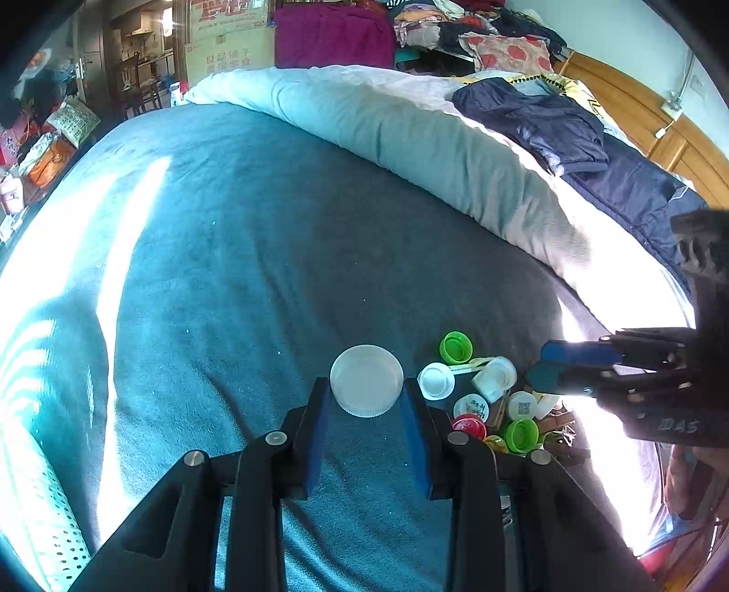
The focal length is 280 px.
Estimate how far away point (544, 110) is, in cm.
29.7
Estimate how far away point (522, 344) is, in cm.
25.8
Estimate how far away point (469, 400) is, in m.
0.209
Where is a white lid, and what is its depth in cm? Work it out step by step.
Position in the image: (365, 377)
Opposite edges: (330, 381), (403, 381)
Apparent size = 403 - 330 = 73 px
True size ≈ 3.1 cm
Distance from the camera = focal length · true size / apparent size = 280 · 3.1 / 73 = 11.9 cm
